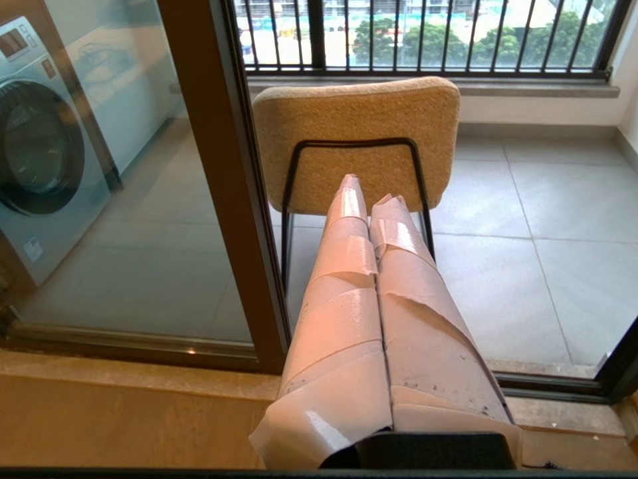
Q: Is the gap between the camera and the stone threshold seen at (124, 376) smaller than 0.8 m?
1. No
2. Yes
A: 1. No
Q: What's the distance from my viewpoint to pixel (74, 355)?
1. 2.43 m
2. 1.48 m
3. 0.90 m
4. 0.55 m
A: 2. 1.48 m
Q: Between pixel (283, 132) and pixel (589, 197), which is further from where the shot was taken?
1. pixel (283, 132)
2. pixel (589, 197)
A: 2. pixel (589, 197)
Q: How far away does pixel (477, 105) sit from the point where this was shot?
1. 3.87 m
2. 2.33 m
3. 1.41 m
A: 2. 2.33 m
